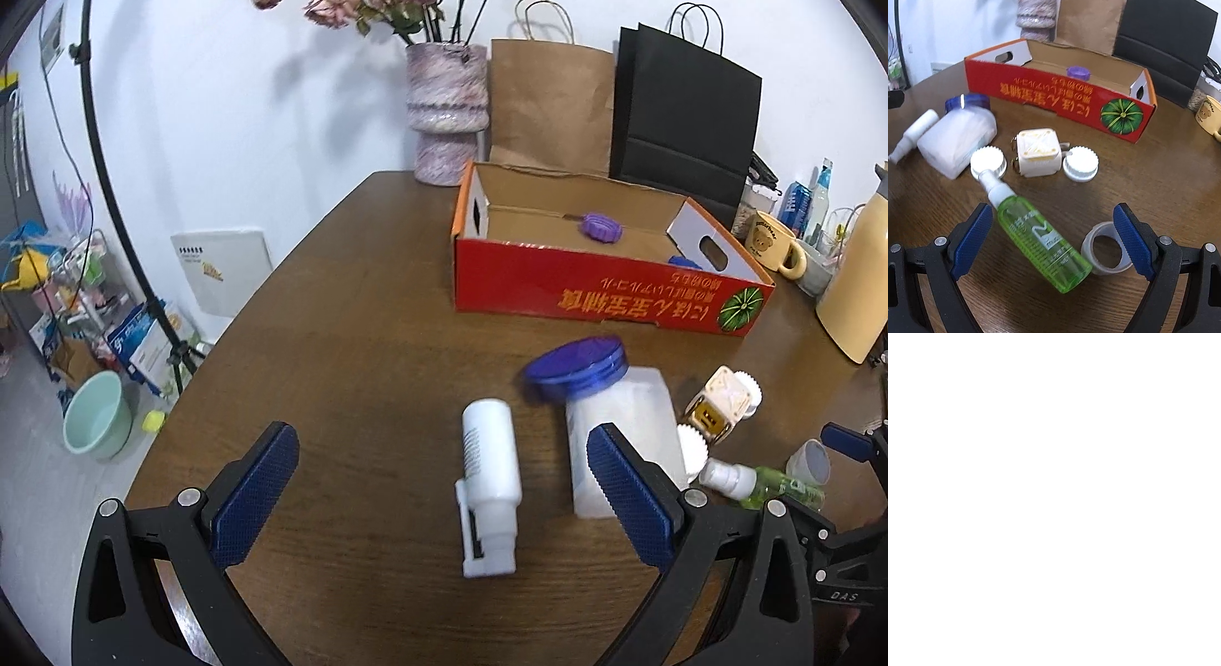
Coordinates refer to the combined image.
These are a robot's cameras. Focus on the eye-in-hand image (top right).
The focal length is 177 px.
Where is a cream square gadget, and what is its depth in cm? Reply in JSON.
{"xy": [1038, 152], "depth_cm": 17.1}
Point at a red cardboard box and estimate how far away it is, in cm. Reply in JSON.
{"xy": [1056, 99], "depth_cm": 25.1}
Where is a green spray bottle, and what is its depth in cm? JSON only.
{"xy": [1040, 237], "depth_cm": 11.8}
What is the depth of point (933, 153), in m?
0.156
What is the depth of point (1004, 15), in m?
0.546
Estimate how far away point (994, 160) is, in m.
0.179
